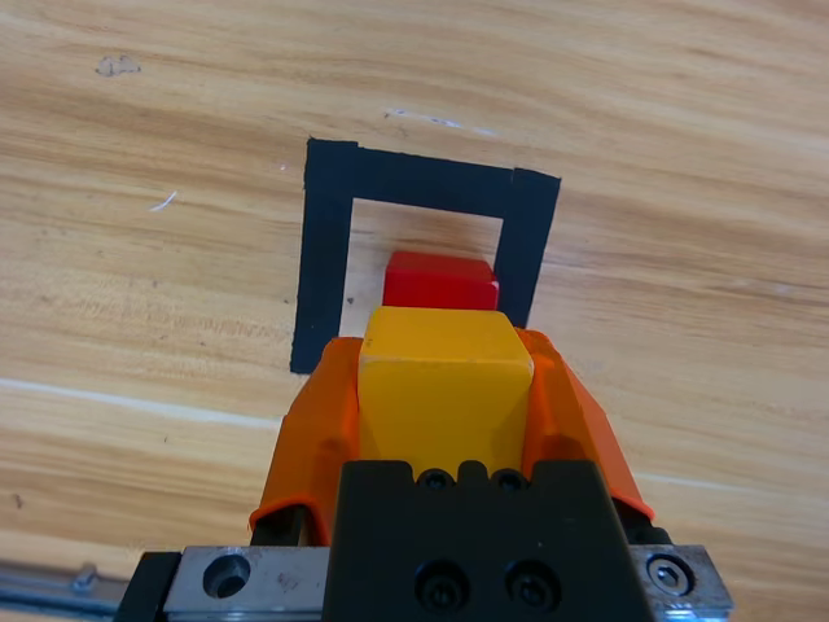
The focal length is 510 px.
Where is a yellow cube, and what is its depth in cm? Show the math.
Pixel: (444, 376)
Opposite edges: (357, 389), (527, 396)
Span in the image = √((527 − 357)² + (396 − 389)²) = 170 px
Actual span ≈ 3.8 cm
Distance = focal length × actual span ÷ span in the image = 510 × 3.8 ÷ 170 = 11.4 cm
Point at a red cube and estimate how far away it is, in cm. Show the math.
Pixel: (421, 279)
Opposite edges: (385, 278), (498, 282)
Span in the image = √((498 − 385)² + (282 − 278)²) = 113 px
Actual span ≈ 3.9 cm
Distance = focal length × actual span ÷ span in the image = 510 × 3.9 ÷ 113 = 17.6 cm
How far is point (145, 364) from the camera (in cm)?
23.5
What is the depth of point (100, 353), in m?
0.23
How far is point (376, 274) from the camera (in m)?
0.22
